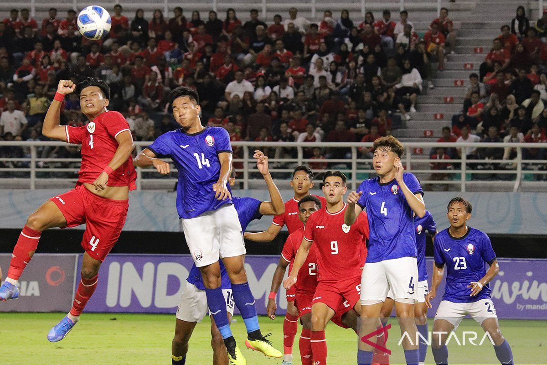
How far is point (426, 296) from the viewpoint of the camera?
1828 cm

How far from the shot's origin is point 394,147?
53.3ft

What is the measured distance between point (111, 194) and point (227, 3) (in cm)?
2798

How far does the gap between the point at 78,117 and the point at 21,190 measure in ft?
11.9

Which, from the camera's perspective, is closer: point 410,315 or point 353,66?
point 410,315

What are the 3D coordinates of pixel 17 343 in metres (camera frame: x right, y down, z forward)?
(-3.72, 2.34, 23.11)

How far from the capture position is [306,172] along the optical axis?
62.0ft

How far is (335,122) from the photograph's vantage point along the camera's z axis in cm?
3475

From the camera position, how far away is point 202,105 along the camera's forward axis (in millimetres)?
37000

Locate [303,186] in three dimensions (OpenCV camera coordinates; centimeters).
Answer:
(36, 5, 1878)

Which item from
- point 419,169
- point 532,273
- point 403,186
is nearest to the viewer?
point 403,186

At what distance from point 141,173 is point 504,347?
1697cm

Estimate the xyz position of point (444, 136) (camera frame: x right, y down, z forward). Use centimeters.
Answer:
(364, -98, 3381)

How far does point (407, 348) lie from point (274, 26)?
1010 inches

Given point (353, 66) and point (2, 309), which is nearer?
point (2, 309)

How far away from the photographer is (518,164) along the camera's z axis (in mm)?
30625

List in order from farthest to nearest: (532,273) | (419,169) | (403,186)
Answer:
(419,169)
(532,273)
(403,186)

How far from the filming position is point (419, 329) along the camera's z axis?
18.7 metres

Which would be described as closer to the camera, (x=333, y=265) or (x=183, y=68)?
(x=333, y=265)

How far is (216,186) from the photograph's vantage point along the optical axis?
15.2 meters

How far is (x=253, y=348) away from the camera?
15844 mm

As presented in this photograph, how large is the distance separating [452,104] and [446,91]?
86cm

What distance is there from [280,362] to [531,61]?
59.7ft
